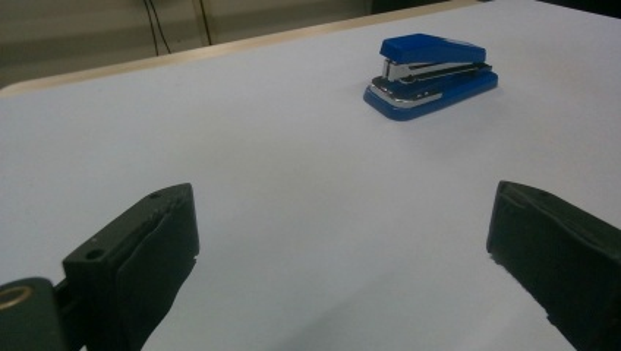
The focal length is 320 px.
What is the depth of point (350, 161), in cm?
23.4
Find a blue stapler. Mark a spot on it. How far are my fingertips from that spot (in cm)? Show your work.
Where the fingertips would meet: pixel (337, 196), depth: about 11.4 cm
Blue stapler: pixel (437, 72), depth: about 28.4 cm
Forward = object depth - fingertip depth = 28.4 - 11.4 = 17.0 cm
Right of the fingertips: about 10.4 cm
Down from the fingertips: about -10.0 cm
Distance = sqrt(forward^2 + right^2 + down^2) = sqrt(17.0^2 + 10.4^2 + (-10.0)^2) = 22.3 cm
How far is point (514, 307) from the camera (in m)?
0.152
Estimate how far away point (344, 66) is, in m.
0.357
